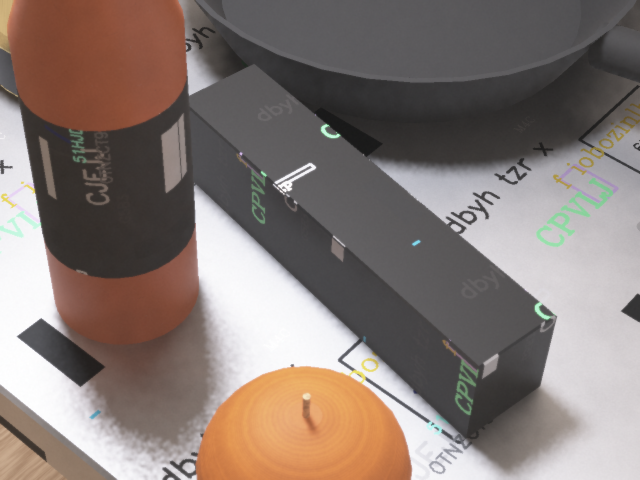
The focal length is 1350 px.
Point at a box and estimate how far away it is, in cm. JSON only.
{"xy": [369, 250], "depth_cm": 52.0}
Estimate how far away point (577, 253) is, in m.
0.583
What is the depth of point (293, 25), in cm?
67.9
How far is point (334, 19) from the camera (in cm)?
68.3
